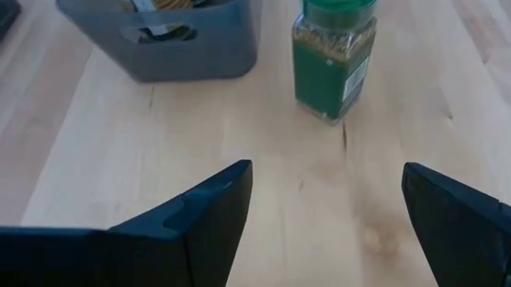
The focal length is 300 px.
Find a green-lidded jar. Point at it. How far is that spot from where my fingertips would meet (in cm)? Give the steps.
Where the fingertips would meet: pixel (324, 177), depth ≈ 11.0 cm
Green-lidded jar: pixel (334, 28), depth ≈ 16.1 cm
Forward = object depth - fingertip depth = 16.1 - 11.0 = 5.1 cm
Right of the fingertips ≈ 1.0 cm
Down from the fingertips ≈ -7.1 cm
Distance = √(forward² + right² + down²) = √(5.1² + 1.0² + (-7.1)²) = 8.8 cm
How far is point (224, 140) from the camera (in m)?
0.235
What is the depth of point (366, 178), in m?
0.214
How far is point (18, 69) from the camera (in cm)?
28.4
